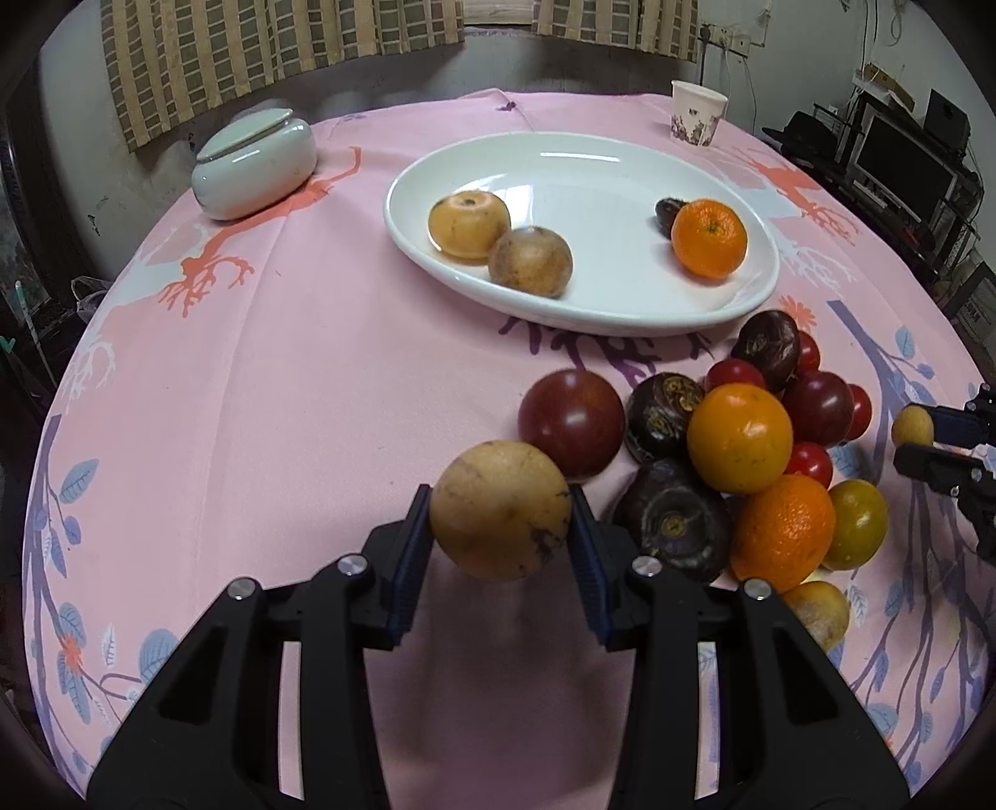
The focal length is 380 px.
<question>Which has fewer pixel columns between it and the image's right edge: the big round tan fruit at (499, 505) or the bright orange mandarin at (707, 232)?
a. the bright orange mandarin
b. the big round tan fruit</question>
<answer>a</answer>
<question>If the bright orange mandarin at (707, 232) were knocked straight sideways toward the closer of the photo's left and right edges, which edge would it head for, left or right?
a. left
b. right</question>
<answer>b</answer>
<question>Which of the big round tan fruit at (499, 505) or the bright orange mandarin at (707, 232) could a straight wire from the camera reach using the shorter length?
a. the bright orange mandarin
b. the big round tan fruit</question>
<answer>b</answer>
